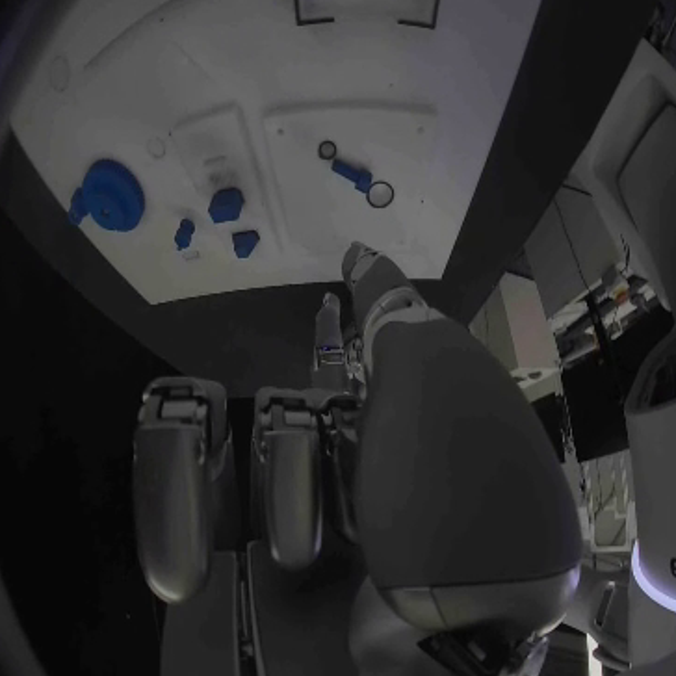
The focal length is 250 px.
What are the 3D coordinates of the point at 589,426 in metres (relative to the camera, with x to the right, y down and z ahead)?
(1.005, 0.271, 0.638)

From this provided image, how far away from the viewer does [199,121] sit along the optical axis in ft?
0.442

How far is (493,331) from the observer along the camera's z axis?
149.3cm

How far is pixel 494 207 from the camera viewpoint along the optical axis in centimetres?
19.2

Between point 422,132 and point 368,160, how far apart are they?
0.041 meters

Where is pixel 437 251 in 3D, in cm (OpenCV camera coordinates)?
(10.3, -7.5, 24.4)

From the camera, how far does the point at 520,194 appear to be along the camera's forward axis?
175 millimetres

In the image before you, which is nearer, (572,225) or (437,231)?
(437,231)

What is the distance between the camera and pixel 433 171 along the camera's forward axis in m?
0.172

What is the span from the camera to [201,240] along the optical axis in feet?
0.725

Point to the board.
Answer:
(307, 71)

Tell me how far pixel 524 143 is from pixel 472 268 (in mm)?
143

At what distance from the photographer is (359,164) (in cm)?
16.6

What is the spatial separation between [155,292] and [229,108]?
231 mm

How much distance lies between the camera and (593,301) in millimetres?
661

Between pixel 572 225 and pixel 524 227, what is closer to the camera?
pixel 524 227

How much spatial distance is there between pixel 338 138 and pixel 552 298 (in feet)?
3.754

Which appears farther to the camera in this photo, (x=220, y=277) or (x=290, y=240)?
(x=220, y=277)
